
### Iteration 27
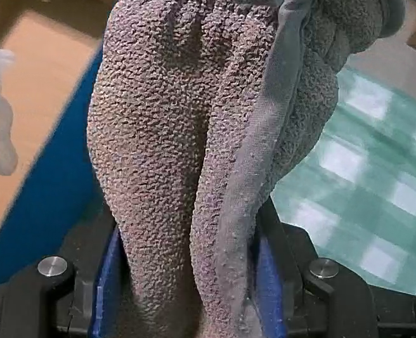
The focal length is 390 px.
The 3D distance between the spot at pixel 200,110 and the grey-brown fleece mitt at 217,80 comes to 0.8 cm.

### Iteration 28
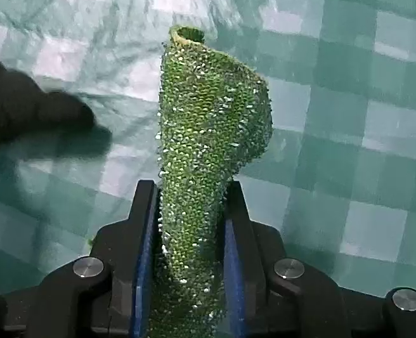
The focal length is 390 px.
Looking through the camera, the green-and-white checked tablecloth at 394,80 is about 20.6 cm away.
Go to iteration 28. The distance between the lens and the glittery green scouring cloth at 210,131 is 10.4 cm.
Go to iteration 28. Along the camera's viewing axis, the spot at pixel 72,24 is 23.1 cm out.

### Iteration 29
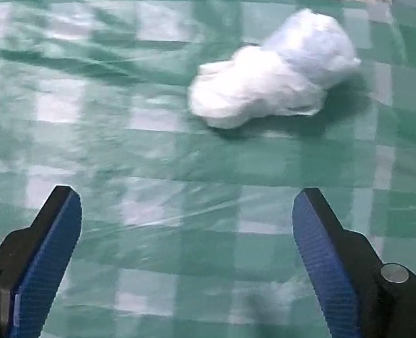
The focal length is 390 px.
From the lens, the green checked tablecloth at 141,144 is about 24.0 cm away.
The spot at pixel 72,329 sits 23.5 cm from the camera.
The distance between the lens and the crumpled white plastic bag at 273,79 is 19.5 cm.
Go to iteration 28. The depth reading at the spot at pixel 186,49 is 10.2 cm.
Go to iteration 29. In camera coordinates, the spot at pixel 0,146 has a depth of 24.6 cm.
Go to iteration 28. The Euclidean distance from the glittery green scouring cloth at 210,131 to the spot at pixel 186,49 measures 2.3 cm.
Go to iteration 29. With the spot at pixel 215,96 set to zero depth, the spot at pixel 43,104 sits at 3.4 cm.
